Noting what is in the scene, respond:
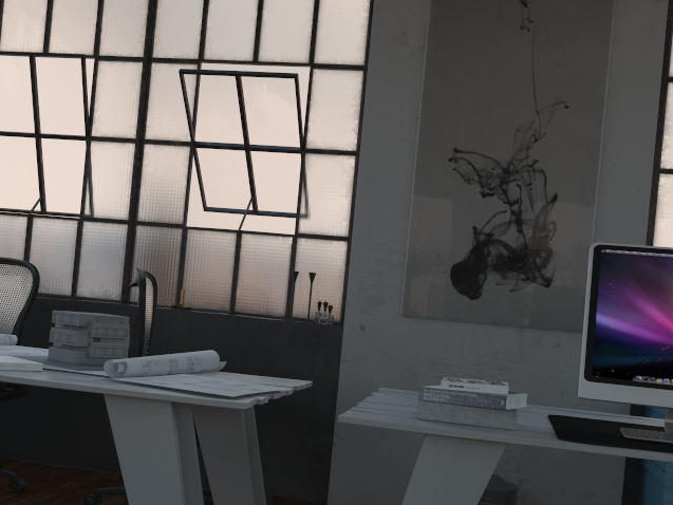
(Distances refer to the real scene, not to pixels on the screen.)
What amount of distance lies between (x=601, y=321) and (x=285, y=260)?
2.39 metres

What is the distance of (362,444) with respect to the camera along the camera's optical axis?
4524 millimetres

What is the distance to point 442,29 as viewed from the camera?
4.60 meters

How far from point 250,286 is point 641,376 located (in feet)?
8.52

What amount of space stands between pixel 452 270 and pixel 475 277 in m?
0.11

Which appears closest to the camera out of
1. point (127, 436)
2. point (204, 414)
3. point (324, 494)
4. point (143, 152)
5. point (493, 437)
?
point (493, 437)

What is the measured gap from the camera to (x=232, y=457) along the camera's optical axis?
3368 millimetres

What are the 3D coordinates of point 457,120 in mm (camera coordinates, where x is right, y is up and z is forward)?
(575, 624, 4555)

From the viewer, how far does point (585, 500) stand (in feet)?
14.3

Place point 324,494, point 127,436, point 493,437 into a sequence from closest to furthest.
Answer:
point 493,437
point 127,436
point 324,494

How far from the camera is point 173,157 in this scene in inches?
201

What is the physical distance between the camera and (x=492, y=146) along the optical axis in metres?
4.52

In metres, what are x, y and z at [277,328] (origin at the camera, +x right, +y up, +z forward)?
(-0.31, -0.39, 4.79)

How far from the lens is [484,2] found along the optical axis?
458 cm

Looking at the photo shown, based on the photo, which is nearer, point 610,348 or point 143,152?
point 610,348

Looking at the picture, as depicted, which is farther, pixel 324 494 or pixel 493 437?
pixel 324 494

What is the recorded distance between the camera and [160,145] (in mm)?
5130

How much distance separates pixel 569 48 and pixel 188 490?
112 inches

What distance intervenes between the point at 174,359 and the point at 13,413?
6.98 feet

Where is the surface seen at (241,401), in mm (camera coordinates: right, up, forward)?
(-264, -416, 2574)

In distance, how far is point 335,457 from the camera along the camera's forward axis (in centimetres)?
454

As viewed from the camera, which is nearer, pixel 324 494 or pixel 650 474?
pixel 650 474

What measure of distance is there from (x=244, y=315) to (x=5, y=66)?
76.1 inches
